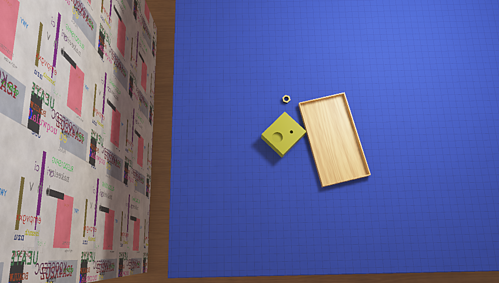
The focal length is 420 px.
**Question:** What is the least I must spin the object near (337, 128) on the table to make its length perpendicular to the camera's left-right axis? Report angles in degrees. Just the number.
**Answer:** 14

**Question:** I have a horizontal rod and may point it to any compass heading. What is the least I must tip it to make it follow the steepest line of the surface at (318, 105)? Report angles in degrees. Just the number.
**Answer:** 0

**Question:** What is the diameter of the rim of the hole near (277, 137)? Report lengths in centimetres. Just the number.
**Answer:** 2.7

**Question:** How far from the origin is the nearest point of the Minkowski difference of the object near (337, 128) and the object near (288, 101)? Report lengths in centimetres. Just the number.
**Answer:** 2.4

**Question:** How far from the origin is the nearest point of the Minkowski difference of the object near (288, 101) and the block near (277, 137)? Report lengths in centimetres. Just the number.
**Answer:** 3.4

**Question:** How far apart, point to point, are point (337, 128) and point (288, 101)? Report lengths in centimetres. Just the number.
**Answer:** 14.7

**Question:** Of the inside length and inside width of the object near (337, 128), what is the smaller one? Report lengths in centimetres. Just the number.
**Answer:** 12.1

